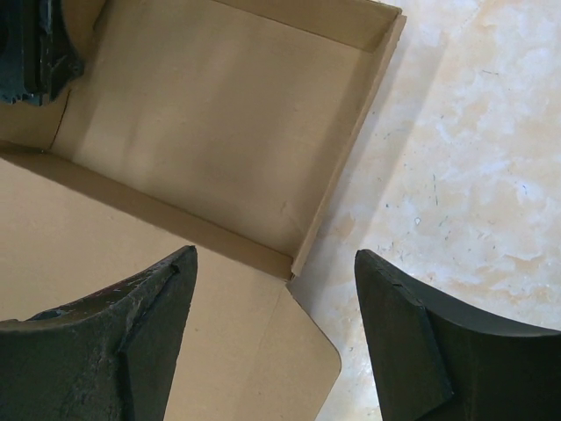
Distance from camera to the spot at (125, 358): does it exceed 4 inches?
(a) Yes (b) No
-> b
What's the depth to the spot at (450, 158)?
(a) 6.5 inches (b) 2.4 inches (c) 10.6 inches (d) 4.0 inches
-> c
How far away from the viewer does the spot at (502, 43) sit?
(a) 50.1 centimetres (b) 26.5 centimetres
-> b
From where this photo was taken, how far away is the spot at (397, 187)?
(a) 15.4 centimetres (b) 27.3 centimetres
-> b
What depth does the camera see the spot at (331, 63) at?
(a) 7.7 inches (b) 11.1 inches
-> b
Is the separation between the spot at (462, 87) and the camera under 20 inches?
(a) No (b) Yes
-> b
